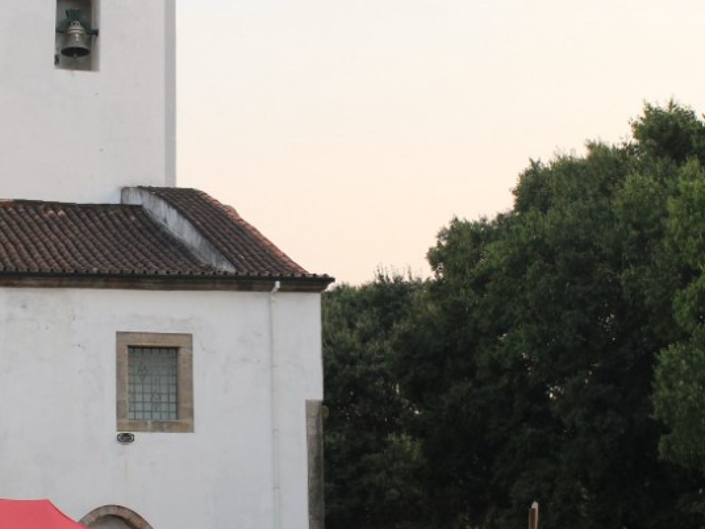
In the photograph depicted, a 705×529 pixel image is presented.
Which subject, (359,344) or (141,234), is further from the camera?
(359,344)

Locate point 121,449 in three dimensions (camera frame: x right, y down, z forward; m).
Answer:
(-3.52, 2.82, 29.96)

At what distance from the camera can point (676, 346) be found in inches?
1180

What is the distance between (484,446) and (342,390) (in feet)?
28.2

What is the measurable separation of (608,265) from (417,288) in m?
13.2

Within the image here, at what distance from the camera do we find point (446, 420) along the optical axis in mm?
36443

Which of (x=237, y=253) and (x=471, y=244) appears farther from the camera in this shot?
(x=471, y=244)

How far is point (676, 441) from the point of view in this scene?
97.0ft

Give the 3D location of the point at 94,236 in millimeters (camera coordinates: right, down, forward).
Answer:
(-4297, -470, 32658)

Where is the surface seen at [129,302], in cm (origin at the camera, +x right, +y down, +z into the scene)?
(-347, 58, 3058)

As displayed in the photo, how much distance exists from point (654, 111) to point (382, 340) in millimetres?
10454

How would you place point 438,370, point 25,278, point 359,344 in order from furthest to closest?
point 359,344
point 438,370
point 25,278

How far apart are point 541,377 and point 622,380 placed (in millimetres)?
1427

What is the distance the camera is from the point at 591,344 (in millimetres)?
33955

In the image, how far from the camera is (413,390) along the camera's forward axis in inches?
1477

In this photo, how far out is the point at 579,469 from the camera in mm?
33624

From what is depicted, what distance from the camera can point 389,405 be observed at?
147 ft

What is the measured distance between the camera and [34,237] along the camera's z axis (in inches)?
1260

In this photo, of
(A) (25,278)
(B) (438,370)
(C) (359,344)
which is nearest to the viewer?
(A) (25,278)

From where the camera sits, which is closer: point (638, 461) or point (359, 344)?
point (638, 461)

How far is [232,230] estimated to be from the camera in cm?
3288

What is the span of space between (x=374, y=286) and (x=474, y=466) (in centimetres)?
1123

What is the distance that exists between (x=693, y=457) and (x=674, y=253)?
358 centimetres
